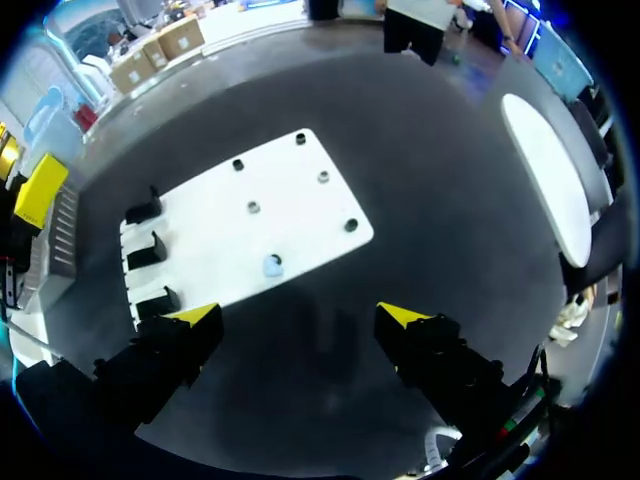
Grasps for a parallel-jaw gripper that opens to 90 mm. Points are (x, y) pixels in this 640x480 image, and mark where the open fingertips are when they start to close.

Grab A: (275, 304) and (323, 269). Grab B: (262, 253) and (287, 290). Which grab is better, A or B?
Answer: B

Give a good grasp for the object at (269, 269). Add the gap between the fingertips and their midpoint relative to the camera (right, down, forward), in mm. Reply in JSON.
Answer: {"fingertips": [[260, 281], [290, 259]], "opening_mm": 35, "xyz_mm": [-29, 34, 188]}

